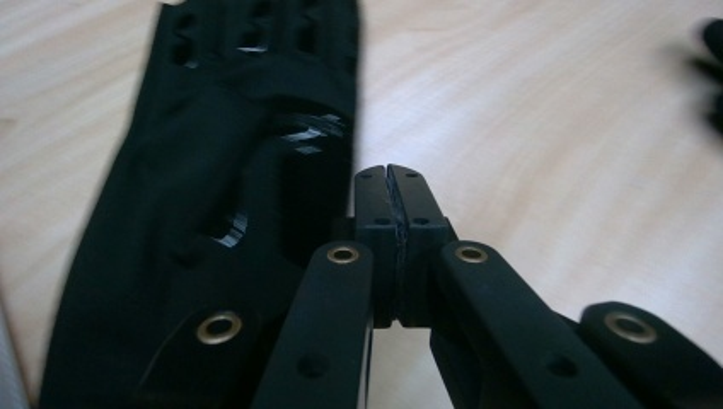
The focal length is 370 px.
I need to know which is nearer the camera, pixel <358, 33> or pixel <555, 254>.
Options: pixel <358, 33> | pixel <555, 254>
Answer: pixel <555, 254>
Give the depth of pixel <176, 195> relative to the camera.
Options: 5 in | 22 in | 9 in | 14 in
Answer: 5 in
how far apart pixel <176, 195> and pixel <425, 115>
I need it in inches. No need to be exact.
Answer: 4 in.
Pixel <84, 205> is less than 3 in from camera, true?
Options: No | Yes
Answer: No
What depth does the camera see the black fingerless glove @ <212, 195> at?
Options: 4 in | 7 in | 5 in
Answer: 5 in
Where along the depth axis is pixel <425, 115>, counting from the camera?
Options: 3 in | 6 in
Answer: 6 in
